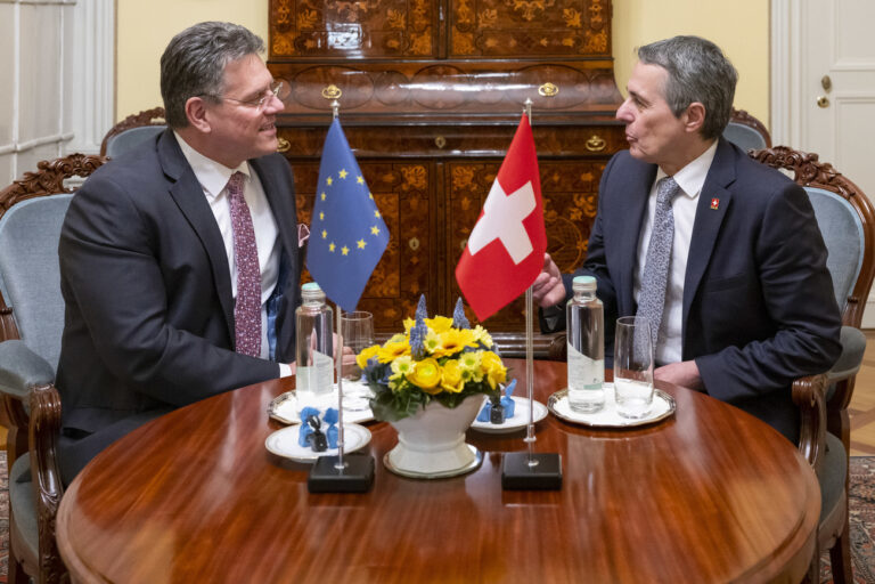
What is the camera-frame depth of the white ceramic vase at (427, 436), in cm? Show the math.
Edge pixels: (383, 456), (481, 455)
True size across the view ≈ 13.4 cm
Size in pixels = √((481 - 383)² + (456 - 455)²) = 98 px
Focal length ≈ 980 px
Depth = focal length · true size / size in pixels = 980 · 13.4 / 98 = 134.0 cm
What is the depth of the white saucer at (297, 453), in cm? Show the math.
Edge pixels: (264, 444), (370, 441)
True size across the view ≈ 15.8 cm
Size in pixels = √((370 - 264)² + (444 - 441)²) = 106 px
Depth = focal length · true size / size in pixels = 980 · 15.8 / 106 = 146.1 cm
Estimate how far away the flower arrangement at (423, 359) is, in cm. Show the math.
Edge pixels: (362, 376), (490, 335)
True size across the view ≈ 17.4 cm
Size in pixels = √((490 - 362)² + (376 - 335)²) = 134 px
Depth = focal length · true size / size in pixels = 980 · 17.4 / 134 = 127.3 cm
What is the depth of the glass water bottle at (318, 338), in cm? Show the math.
Edge pixels: (313, 282), (316, 407)
True size across the view ≈ 20.0 cm
Size in pixels = √((316 - 313)² + (407 - 282)²) = 125 px
Depth = focal length · true size / size in pixels = 980 · 20.0 / 125 = 156.8 cm
